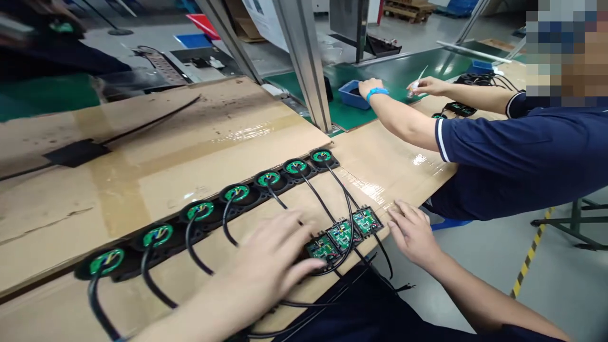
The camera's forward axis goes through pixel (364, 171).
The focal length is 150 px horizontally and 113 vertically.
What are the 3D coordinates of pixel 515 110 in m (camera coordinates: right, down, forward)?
(0.483, -0.261, 0.476)

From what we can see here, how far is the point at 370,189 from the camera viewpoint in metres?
0.38

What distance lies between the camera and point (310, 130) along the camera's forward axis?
1.368 ft

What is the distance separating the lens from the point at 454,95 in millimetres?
520

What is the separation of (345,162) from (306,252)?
0.28m

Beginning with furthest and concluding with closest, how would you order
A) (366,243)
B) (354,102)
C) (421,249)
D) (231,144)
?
(354,102) > (231,144) > (366,243) > (421,249)

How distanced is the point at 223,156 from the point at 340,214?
0.33m

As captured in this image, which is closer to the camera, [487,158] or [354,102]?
[487,158]

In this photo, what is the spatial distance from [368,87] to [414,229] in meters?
0.51

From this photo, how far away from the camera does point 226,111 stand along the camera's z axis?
1.432 feet

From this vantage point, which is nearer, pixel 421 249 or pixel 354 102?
pixel 421 249

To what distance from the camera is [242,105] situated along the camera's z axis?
46.0 centimetres

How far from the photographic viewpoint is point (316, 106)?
37.0cm

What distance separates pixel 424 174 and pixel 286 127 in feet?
1.41

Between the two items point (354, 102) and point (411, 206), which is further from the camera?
point (354, 102)

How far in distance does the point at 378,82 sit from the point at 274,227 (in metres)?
0.55

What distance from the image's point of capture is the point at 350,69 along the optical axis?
0.78m

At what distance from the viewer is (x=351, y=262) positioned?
11.53 inches

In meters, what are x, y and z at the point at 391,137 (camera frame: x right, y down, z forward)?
(0.087, -0.149, 0.491)

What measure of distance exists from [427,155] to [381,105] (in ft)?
0.78

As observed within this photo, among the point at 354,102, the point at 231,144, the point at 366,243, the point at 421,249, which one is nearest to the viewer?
the point at 421,249

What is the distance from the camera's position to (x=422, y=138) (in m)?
0.32

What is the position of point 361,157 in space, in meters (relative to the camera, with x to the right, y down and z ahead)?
(-0.013, -0.051, 0.432)
